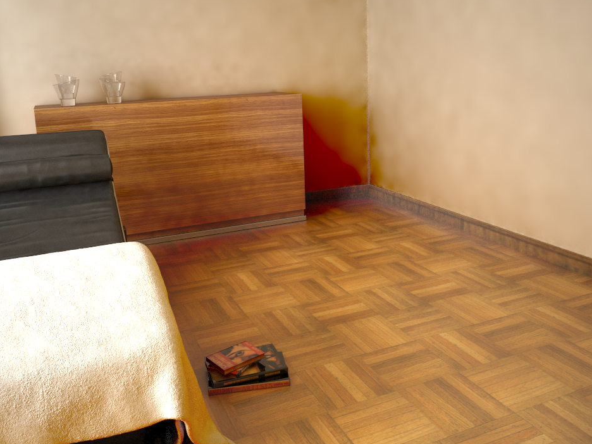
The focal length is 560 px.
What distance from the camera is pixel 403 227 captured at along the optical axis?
12.3 feet

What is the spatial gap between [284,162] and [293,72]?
796 mm

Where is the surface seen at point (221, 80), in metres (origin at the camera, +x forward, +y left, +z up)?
(3.94, 0.54, 1.02)

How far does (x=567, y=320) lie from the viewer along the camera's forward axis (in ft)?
7.84

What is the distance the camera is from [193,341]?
2.33m

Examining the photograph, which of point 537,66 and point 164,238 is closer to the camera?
point 537,66

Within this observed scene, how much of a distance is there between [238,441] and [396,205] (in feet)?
9.42

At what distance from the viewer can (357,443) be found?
5.58ft

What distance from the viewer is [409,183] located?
4.12 m

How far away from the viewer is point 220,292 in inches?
110

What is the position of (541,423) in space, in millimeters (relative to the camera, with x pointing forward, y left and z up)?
(1759, -738, -602)

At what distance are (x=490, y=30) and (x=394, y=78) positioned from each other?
3.36ft

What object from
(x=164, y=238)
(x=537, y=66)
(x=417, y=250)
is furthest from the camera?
(x=164, y=238)

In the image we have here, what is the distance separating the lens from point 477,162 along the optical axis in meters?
3.43

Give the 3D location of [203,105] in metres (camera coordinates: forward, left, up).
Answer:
(3.49, 0.59, 0.74)

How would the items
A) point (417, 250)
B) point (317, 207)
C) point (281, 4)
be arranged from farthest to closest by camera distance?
point (317, 207) > point (281, 4) > point (417, 250)

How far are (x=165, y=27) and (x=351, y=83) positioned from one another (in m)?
1.51

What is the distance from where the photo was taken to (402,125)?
161 inches

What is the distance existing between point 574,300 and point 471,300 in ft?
1.50

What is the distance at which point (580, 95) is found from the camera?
269 cm

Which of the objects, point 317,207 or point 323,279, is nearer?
point 323,279

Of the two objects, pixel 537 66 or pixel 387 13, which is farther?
pixel 387 13

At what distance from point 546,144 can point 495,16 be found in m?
0.80
